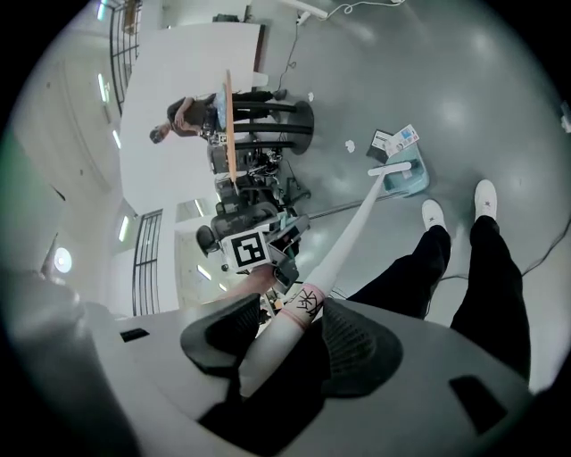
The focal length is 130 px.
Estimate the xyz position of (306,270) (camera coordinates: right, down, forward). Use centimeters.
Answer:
(27.4, 65.0, 207.1)

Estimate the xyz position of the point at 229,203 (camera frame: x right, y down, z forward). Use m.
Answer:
(-1.236, -0.558, 2.641)

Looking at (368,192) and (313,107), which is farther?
(313,107)

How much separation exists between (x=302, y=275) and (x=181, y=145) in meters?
3.809

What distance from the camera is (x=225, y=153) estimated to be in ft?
7.628

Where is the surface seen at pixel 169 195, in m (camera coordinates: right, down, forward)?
(-3.351, -0.956, 3.003)

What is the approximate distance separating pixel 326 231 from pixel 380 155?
85.6cm

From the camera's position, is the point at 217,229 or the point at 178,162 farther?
the point at 178,162

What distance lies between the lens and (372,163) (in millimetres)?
722

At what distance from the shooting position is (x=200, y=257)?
424.9 centimetres

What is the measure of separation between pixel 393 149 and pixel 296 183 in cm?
119.9

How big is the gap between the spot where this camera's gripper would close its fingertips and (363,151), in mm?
993

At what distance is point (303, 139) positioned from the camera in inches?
50.44

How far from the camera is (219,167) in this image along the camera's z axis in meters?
2.426

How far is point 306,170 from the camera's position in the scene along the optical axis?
141.0cm

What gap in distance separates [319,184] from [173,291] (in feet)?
10.983

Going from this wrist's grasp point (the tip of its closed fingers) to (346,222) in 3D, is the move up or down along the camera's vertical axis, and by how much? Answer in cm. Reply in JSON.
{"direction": "up", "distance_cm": 11.3}

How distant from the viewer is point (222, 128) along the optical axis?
849 millimetres

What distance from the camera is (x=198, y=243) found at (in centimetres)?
101.7

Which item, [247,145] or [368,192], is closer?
[368,192]

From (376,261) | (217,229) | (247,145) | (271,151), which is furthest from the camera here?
(271,151)

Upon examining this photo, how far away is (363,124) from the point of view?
67.1cm

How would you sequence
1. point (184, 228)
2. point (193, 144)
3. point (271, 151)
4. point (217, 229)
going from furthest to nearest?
point (184, 228) → point (193, 144) → point (271, 151) → point (217, 229)

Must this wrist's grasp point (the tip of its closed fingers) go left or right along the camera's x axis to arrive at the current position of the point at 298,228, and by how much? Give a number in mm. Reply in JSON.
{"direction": "right", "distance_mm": 28}

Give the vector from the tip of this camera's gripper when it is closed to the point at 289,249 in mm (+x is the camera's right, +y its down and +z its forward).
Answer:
(8, -10, 187)

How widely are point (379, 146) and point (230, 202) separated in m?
2.671

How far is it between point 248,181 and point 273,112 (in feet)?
4.073
